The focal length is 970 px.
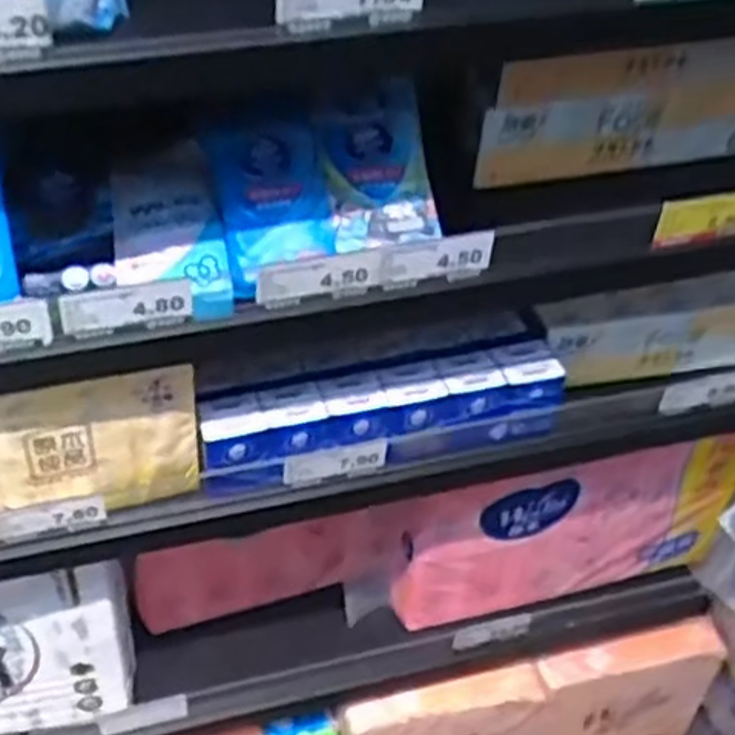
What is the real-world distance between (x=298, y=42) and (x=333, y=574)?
0.687 metres

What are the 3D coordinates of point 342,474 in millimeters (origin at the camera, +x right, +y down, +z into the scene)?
(-22, 93, 840)

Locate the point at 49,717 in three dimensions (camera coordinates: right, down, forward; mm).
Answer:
(-330, 364, 974)

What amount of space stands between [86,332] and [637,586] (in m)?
0.807

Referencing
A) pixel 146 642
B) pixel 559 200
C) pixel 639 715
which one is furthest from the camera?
pixel 639 715

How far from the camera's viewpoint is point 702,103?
35.94 inches

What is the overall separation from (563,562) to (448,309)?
0.474m

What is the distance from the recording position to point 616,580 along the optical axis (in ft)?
3.997

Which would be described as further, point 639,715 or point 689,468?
point 639,715

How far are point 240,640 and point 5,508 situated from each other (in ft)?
1.424

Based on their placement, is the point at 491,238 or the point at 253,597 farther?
the point at 253,597

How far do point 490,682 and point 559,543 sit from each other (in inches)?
7.27

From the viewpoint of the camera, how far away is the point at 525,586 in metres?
1.137

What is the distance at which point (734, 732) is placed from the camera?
1290mm

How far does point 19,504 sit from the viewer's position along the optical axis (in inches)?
29.51

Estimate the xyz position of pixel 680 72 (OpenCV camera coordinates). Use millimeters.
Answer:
(258, -244, 850)

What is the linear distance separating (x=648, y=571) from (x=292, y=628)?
44.8cm

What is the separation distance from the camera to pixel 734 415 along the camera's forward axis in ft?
3.210

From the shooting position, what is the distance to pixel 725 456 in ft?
3.569

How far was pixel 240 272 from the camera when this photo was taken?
0.700 meters

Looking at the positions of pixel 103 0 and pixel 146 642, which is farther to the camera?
pixel 146 642

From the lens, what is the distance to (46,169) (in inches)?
28.03

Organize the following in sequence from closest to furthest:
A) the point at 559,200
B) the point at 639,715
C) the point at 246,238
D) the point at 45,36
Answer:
the point at 45,36 < the point at 246,238 < the point at 559,200 < the point at 639,715
